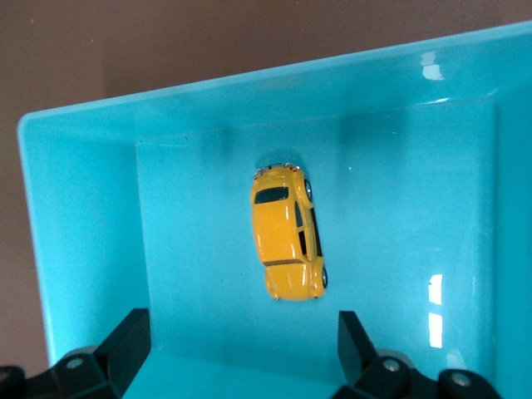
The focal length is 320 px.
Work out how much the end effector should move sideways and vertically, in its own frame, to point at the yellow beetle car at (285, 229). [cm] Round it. right: 2, then up: 3
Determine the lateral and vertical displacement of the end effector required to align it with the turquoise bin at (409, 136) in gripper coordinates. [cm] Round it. right: 11, then up: 10
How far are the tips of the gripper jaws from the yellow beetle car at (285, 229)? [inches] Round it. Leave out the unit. 3
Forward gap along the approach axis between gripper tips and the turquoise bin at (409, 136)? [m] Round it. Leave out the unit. 0.07
